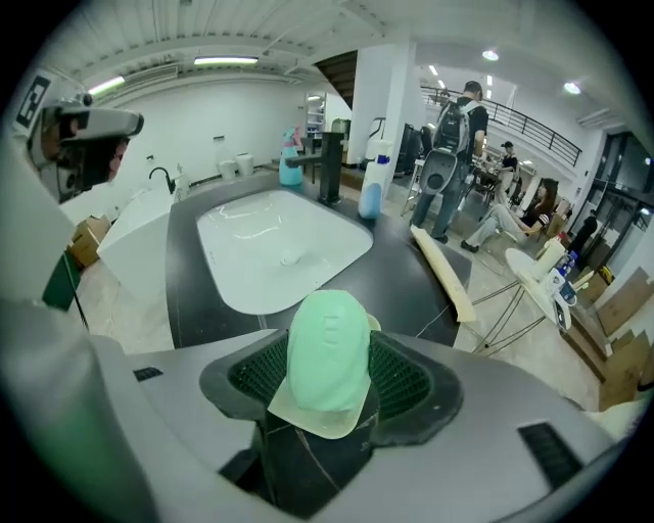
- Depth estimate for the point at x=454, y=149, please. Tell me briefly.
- Seen from the camera, the point at x=454, y=149 lies at a depth of 103.5 cm.
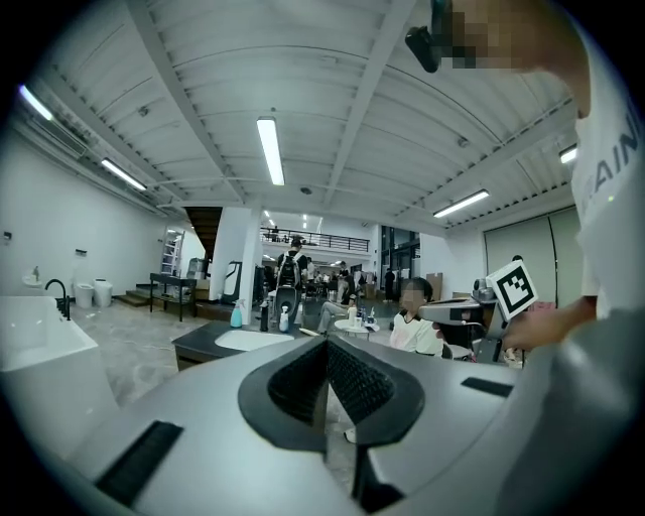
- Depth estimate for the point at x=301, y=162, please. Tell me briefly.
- Seen from the camera, the point at x=301, y=162 lies at a depth of 211.1 cm.
